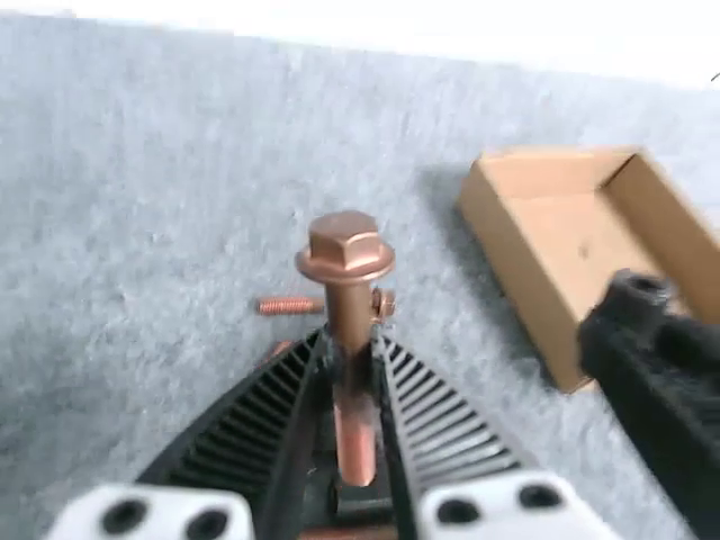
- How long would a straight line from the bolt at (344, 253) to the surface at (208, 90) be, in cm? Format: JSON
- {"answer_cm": 30.3}
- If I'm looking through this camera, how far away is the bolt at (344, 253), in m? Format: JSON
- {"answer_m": 0.101}
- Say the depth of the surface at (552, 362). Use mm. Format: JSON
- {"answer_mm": 285}
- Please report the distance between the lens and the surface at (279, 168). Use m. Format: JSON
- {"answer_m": 0.334}
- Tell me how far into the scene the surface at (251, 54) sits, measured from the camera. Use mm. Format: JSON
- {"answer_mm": 393}
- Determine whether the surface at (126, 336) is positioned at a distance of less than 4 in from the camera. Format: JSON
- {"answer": false}
